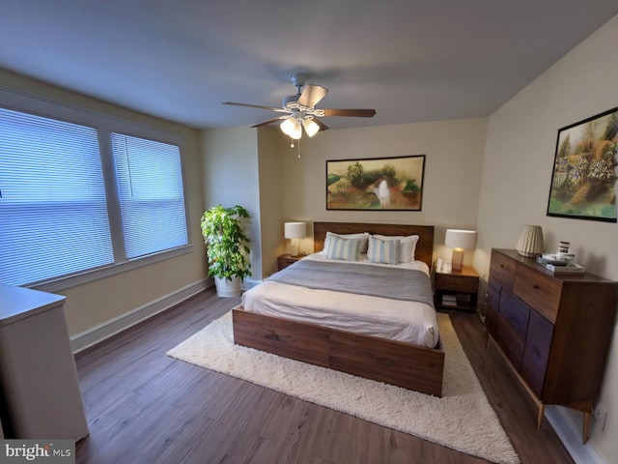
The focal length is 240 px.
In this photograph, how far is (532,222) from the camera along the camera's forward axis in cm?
221

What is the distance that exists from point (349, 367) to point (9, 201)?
3177 millimetres

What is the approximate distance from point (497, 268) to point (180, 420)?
289 centimetres

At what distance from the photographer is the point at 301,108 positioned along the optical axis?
6.59 ft

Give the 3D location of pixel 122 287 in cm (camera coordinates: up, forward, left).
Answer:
(-66, 289, 221)

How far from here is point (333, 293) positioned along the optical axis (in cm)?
237

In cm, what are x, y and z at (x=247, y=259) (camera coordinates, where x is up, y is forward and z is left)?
(-45, 401, 101)

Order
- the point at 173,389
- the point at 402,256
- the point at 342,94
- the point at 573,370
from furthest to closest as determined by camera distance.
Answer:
the point at 402,256 → the point at 342,94 → the point at 173,389 → the point at 573,370

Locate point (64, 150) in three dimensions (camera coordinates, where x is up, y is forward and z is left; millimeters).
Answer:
(786, 2354, 2358)

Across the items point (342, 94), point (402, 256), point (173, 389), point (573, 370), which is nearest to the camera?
point (573, 370)

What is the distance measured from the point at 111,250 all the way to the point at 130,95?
67.0 inches

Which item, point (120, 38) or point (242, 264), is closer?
point (120, 38)

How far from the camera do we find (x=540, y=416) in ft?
5.12

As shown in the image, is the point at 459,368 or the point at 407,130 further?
the point at 407,130

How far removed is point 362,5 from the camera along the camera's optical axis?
1332mm

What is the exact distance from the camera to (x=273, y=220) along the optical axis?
13.8 feet

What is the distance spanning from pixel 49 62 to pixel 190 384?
2.78 meters

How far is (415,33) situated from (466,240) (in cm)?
254

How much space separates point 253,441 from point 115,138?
3.28 meters

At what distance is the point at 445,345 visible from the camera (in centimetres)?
256

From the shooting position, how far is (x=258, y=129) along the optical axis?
367 cm

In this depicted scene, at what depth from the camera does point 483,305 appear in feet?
10.4
